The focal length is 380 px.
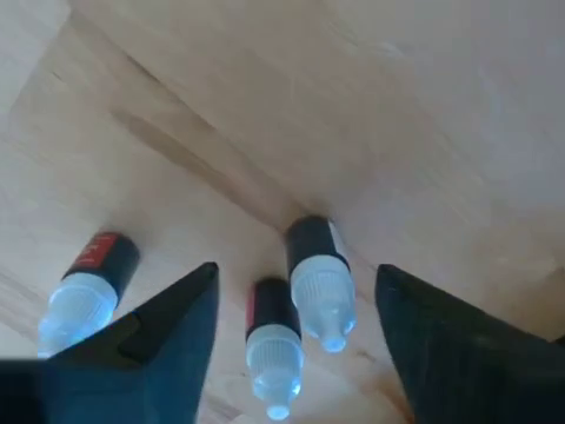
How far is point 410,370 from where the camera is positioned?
0.293 feet

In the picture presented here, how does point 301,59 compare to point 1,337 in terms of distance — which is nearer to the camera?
point 301,59

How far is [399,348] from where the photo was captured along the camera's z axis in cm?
9.4

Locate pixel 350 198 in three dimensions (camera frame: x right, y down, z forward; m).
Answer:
(0.021, -0.004, 0.124)

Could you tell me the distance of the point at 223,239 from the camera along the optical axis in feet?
0.425

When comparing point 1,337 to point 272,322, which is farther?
point 1,337

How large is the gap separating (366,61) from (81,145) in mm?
87

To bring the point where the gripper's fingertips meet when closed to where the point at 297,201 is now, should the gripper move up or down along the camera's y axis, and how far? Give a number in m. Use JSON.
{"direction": "up", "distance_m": 0.022}

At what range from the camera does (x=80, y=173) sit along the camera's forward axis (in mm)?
118

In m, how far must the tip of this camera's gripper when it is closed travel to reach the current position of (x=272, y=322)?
0.018

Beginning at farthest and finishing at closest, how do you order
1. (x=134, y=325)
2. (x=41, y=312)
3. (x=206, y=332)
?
(x=41, y=312) > (x=206, y=332) > (x=134, y=325)

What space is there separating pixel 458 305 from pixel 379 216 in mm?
53

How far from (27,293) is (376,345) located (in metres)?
0.136

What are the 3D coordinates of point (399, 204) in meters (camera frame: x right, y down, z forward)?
(0.037, -0.002, 0.124)

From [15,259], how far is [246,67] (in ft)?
0.351

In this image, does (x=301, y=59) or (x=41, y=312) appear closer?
(x=301, y=59)

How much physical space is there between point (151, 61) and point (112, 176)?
0.038 metres

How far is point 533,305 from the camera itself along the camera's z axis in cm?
14.2

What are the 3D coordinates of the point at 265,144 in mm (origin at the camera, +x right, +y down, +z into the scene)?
(-5, -20, 115)

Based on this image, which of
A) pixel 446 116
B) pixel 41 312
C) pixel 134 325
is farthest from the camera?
pixel 41 312

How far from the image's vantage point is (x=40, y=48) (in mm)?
102

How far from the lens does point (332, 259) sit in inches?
4.14

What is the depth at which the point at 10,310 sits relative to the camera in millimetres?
144

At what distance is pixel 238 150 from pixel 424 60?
5.7 centimetres

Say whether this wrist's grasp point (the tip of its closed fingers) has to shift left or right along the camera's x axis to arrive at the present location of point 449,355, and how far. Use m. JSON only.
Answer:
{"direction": "right", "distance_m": 0.027}

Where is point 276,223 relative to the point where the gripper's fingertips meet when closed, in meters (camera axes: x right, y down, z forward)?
(-0.007, -0.015, 0.018)

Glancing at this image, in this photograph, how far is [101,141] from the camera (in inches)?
4.49
